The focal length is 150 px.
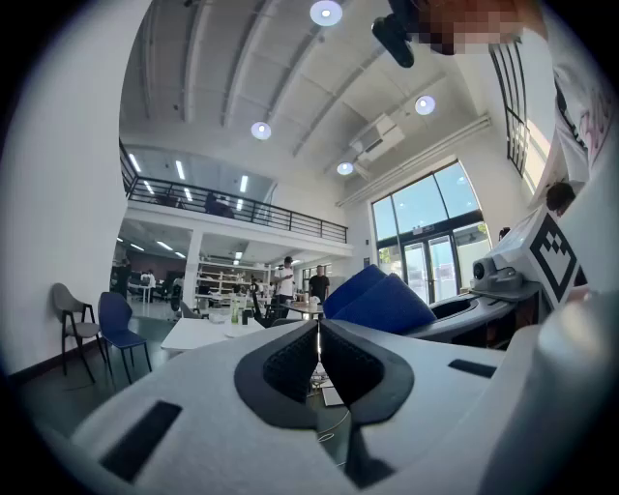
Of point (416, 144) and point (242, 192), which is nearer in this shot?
point (416, 144)

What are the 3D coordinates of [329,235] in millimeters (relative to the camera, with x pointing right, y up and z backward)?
(606, 478, -5881)

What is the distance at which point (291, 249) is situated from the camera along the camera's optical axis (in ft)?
17.085

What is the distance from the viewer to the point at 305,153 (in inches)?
202.26

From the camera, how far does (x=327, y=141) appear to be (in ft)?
15.242

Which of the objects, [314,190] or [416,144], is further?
[314,190]

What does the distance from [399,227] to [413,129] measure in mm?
3338

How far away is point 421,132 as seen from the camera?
3.317 meters

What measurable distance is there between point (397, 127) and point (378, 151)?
103.5 cm

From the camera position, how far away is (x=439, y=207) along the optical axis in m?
3.428

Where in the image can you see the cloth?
(379, 303)

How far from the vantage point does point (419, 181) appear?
13.226 ft

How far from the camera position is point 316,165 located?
5.783m

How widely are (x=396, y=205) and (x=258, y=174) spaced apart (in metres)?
5.018

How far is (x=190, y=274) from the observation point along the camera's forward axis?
2901 mm

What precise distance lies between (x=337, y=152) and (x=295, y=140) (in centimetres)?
164.4

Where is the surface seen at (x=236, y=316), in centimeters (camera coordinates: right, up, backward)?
(-70.1, -62.7, -115.7)

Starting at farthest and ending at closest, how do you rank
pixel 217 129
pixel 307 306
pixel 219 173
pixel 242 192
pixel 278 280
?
pixel 242 192 > pixel 219 173 > pixel 217 129 > pixel 278 280 > pixel 307 306
